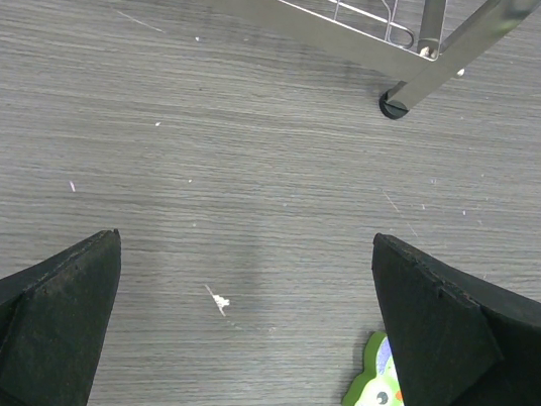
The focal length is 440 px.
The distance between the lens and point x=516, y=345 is 2.8 inches.
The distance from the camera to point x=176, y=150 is 11.6 inches.
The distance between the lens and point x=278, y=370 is 11.2 inches.
